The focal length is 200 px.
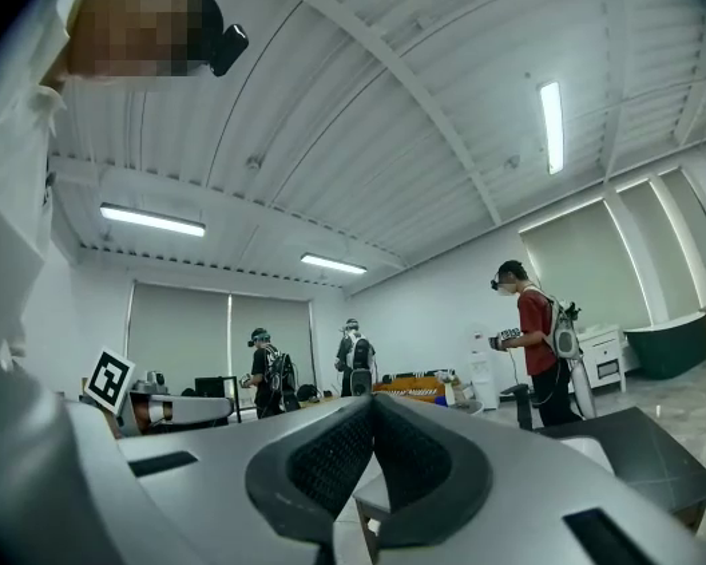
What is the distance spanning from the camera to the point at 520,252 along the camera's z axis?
2551mm

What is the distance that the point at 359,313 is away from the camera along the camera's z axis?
16.237 ft

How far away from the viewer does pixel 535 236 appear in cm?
241.6

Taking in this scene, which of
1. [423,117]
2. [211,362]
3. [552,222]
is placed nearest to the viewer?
[423,117]

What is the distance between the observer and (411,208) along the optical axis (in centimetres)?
260.7

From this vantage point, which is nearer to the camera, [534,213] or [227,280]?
[534,213]

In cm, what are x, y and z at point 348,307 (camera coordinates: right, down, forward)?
(-12.8, 65.2, 528.4)

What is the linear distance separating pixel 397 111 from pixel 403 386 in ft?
13.323

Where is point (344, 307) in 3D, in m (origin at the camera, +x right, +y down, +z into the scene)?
(-0.229, 0.638, 5.178)

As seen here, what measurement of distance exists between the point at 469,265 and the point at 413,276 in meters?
1.165

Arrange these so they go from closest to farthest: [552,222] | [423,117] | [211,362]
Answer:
[423,117] < [552,222] < [211,362]

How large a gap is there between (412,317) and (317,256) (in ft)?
7.339

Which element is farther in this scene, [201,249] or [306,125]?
[201,249]

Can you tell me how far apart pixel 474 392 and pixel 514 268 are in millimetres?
2232

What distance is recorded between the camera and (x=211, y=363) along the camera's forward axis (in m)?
3.173

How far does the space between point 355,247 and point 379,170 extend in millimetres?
1358

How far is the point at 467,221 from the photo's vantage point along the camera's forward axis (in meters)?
2.957

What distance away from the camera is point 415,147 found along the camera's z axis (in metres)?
1.738

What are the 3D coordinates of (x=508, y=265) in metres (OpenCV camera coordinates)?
(1.174, -0.144, 1.275)

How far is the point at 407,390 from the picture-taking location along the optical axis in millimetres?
3306

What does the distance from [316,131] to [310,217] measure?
1198mm

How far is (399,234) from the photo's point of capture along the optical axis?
3215mm

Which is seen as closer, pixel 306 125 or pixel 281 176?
pixel 306 125
